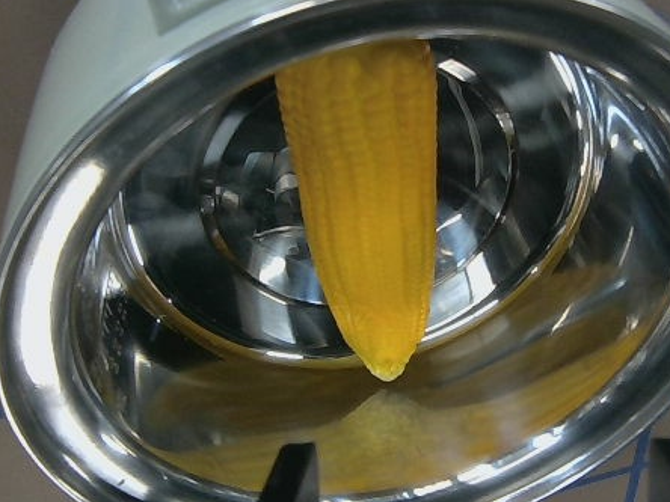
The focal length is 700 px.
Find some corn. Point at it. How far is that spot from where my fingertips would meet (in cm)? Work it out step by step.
Where the fingertips would meet: pixel (479, 469), depth ≈ 16.0 cm
Corn: pixel (358, 104), depth ≈ 20.7 cm
Forward = object depth − fingertip depth = 20.7 − 16.0 = 4.7 cm
Right of the fingertips ≈ -3.2 cm
Down from the fingertips ≈ -9.2 cm
Straight-line distance = √(forward² + right² + down²) = √(4.7² + (-3.2)² + (-9.2)²) = 10.8 cm
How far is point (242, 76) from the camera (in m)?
0.15
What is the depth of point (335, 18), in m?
0.15
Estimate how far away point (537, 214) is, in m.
0.31
